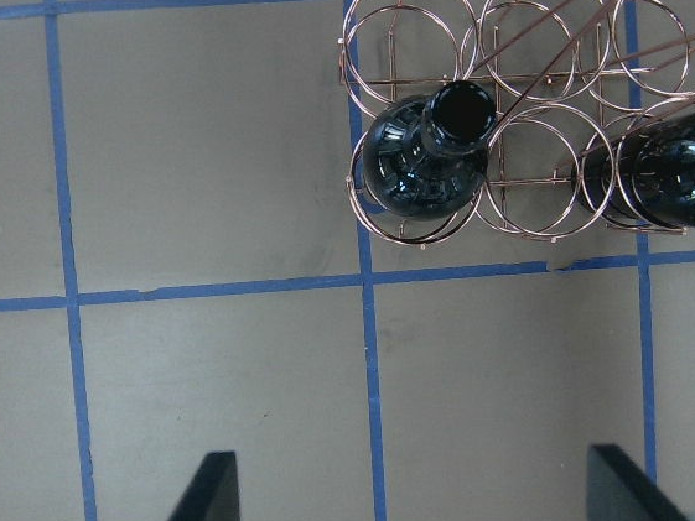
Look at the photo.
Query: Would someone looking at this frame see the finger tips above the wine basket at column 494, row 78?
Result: no
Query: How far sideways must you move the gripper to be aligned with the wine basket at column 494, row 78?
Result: right by 8.7 cm
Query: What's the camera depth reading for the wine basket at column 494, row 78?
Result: 44.2 cm
